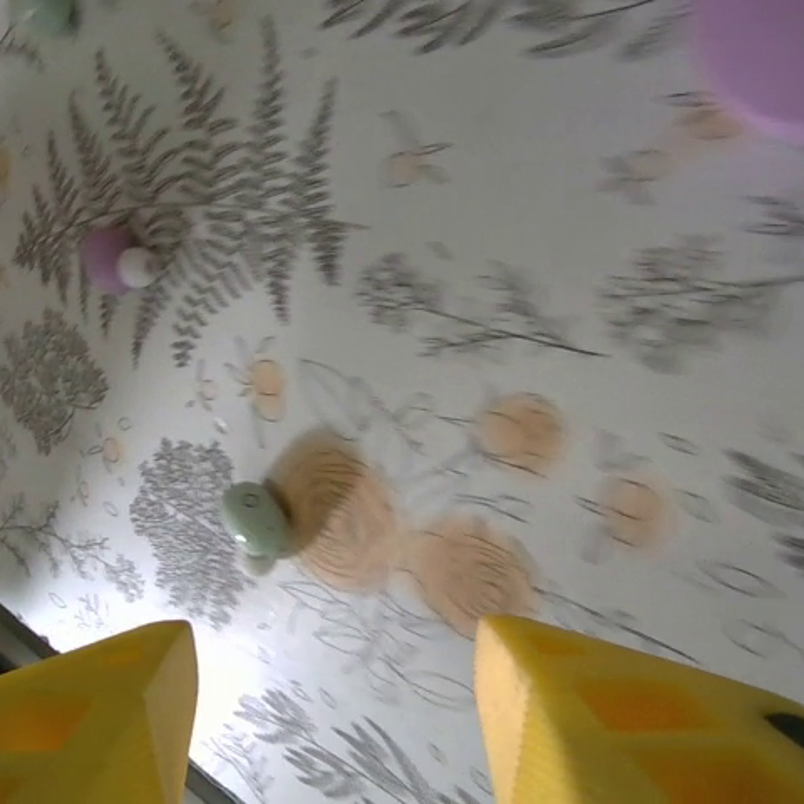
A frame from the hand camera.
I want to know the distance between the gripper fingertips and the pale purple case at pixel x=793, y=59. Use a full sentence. The gap from the gripper tips to the pale purple case is around 11.8 cm.
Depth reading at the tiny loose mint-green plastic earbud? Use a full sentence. The scene depth at the tiny loose mint-green plastic earbud is 17.9 cm.
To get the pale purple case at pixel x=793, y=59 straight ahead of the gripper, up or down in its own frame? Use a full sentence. In the gripper's own frame, pointing straight at the pale purple case at pixel x=793, y=59 requires the gripper to move up.
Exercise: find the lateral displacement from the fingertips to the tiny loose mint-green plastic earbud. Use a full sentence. The lateral offset of the tiny loose mint-green plastic earbud from the gripper fingertips is 2.0 cm left.
